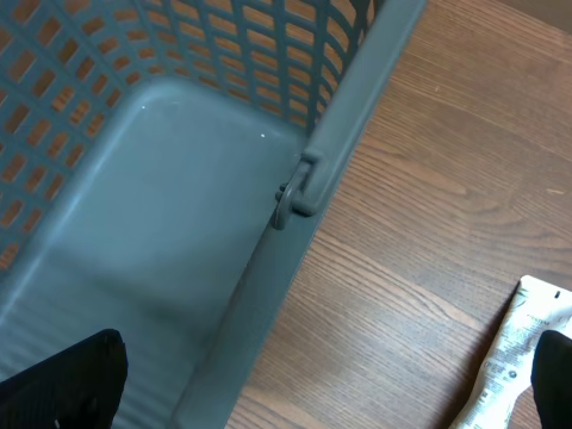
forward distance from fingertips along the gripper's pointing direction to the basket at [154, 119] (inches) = 14
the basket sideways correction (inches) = 7 to the left
